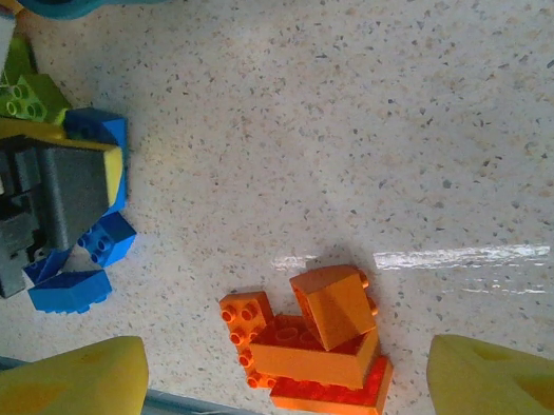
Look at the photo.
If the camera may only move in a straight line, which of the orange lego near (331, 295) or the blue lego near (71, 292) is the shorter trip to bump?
the orange lego
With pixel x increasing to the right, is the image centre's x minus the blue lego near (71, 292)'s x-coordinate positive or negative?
positive
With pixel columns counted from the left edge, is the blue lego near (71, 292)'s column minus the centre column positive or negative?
negative
